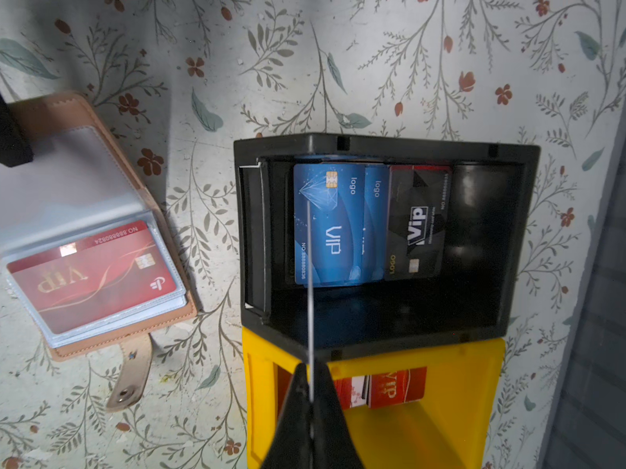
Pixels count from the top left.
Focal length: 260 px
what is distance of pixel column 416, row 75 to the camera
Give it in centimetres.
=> 20.6
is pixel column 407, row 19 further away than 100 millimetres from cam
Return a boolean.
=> true
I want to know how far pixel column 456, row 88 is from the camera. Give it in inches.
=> 8.5
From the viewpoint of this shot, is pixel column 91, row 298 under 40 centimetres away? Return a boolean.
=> true
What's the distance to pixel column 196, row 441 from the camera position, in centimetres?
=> 23.8
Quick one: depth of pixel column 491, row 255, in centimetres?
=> 17.8
